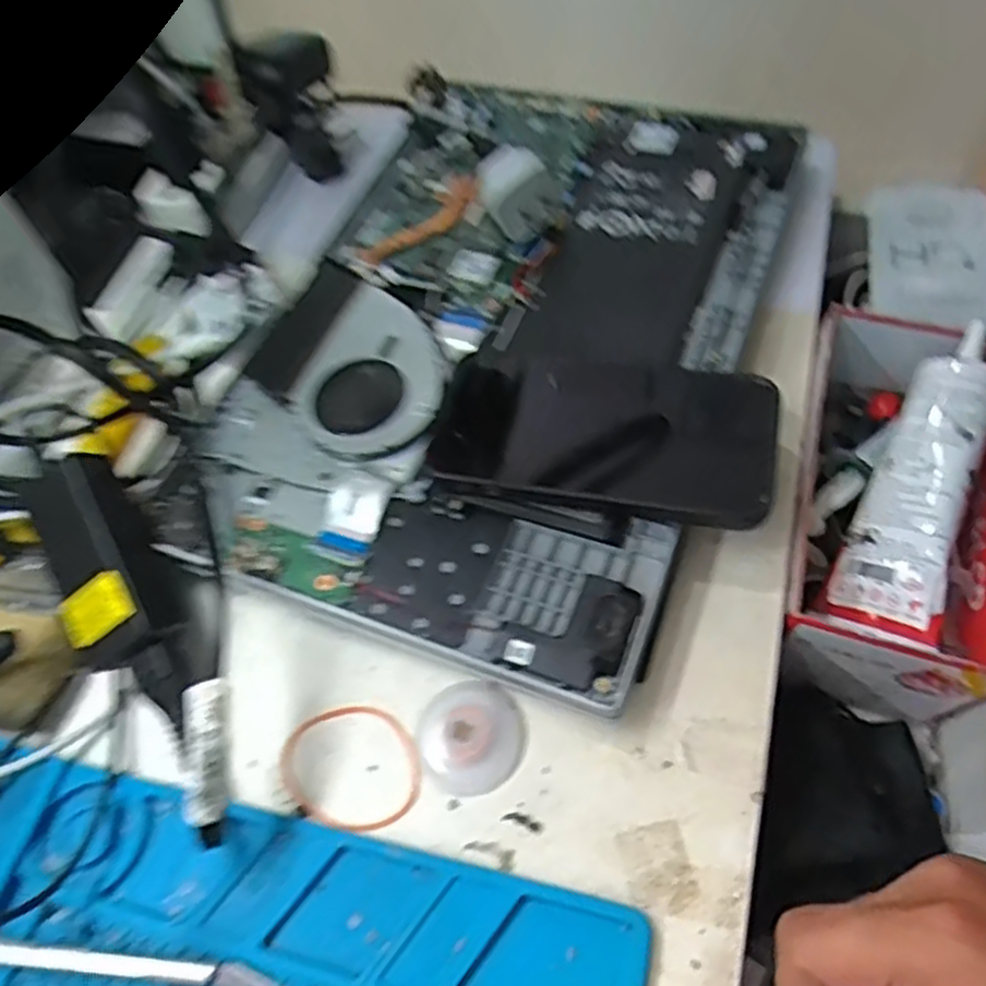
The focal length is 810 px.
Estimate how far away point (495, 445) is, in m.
0.404
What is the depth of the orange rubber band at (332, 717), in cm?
33.0
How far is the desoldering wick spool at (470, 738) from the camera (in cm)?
32.6
